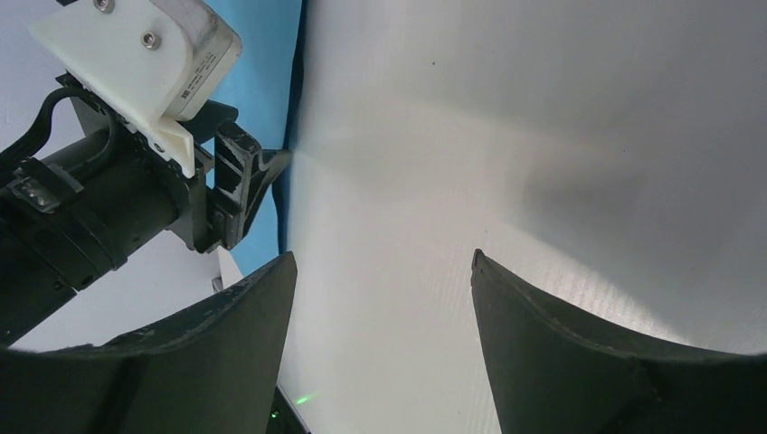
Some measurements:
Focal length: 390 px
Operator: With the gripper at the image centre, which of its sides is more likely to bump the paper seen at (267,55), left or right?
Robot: Left
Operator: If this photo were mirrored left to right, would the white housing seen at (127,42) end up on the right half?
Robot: Yes
